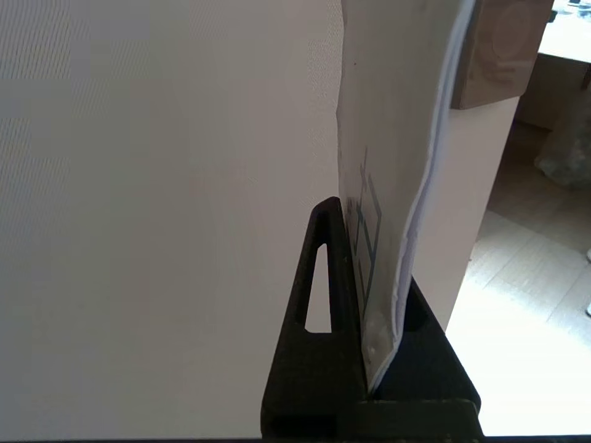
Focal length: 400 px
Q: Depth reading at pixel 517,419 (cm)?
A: 96.1 centimeters
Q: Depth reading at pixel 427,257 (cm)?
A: 43.6 centimeters
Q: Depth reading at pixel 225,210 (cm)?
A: 25.9 centimeters
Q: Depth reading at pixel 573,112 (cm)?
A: 158.7 centimeters
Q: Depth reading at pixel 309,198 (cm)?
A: 29.0 centimeters
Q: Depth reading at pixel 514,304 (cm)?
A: 122.2 centimeters
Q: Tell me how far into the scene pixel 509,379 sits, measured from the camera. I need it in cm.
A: 103.9 centimeters
